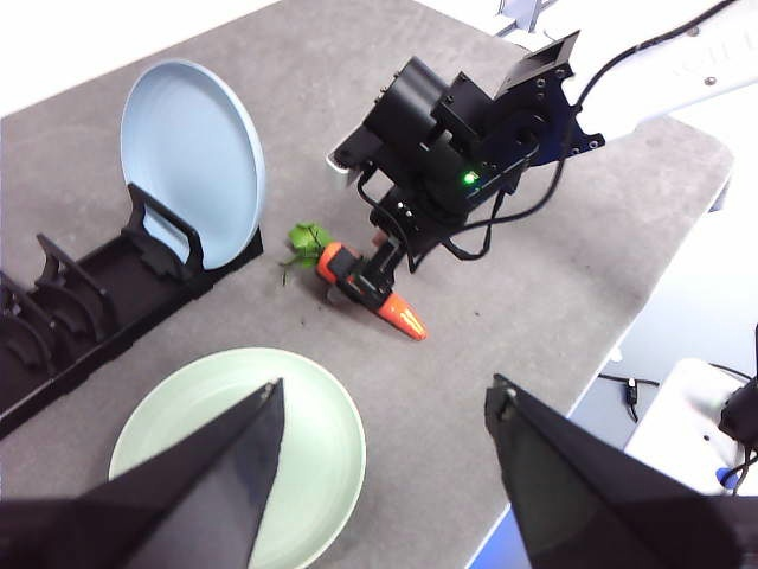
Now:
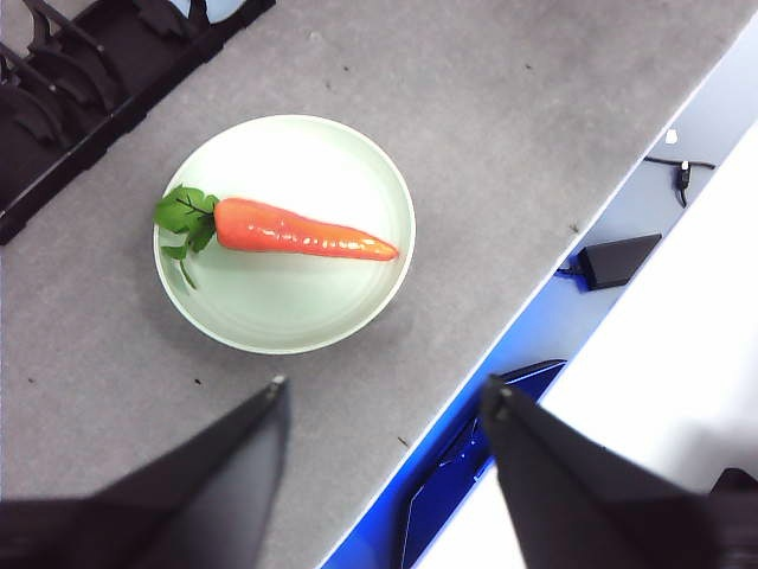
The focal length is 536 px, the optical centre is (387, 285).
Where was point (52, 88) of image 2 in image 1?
[51, 324]
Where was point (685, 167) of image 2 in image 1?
[632, 384]
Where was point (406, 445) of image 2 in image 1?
out of view
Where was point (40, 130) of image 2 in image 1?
[30, 357]
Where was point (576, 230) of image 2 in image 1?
hidden
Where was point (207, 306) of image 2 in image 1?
hidden
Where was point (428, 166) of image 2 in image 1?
[389, 399]
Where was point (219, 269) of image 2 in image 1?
hidden
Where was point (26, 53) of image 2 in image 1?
[31, 286]
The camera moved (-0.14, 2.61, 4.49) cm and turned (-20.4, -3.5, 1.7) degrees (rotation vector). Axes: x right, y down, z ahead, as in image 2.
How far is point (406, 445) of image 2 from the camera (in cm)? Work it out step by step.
Same point in image 1: out of view, so can't triangulate
Estimated depth: about 38.7 cm
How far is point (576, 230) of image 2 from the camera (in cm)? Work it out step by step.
Same point in image 1: hidden, so can't triangulate
Estimated depth: about 43.5 cm
